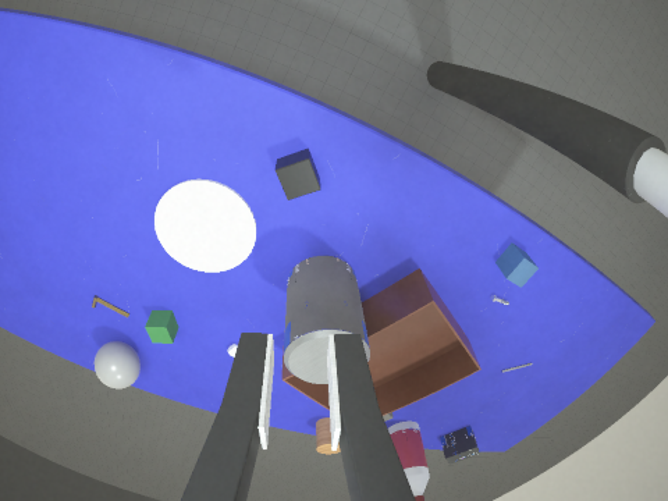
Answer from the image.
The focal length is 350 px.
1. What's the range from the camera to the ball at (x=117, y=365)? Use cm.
37.0 centimeters
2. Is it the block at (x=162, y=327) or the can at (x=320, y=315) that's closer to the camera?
the can
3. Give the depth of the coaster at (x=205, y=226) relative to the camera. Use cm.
32.4 centimeters
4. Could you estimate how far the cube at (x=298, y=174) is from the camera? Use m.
0.277 meters
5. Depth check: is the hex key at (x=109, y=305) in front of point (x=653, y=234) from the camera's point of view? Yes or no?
yes
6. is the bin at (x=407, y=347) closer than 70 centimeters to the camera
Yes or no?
yes
